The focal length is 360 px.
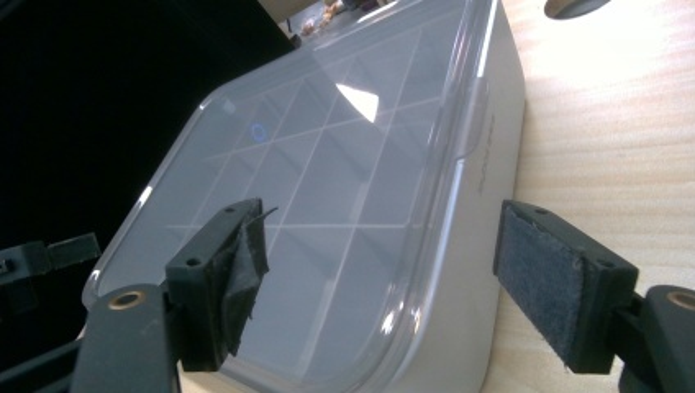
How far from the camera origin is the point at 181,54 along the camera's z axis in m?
1.040

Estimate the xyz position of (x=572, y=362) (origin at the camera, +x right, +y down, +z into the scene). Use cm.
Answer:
(4.3, 3.2, 6.8)

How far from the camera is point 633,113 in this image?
0.618 feet

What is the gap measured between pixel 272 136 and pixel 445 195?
0.213m

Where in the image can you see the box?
(361,189)

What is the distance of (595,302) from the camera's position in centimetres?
6.2

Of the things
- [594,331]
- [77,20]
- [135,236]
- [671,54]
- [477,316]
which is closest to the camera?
[594,331]

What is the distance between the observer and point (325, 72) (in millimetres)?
302

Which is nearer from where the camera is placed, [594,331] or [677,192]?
[594,331]

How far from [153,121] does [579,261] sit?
1201 millimetres

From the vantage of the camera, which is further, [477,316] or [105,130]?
[105,130]

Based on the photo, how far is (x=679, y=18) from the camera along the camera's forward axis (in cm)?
20.2

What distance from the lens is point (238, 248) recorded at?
0.081 meters

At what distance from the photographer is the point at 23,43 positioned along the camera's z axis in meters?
0.939

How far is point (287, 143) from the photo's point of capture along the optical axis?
0.293m

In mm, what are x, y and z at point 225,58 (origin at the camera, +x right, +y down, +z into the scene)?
(-365, -416, 1068)

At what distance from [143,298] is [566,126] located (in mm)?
226

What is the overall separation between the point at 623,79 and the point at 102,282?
38.7 cm
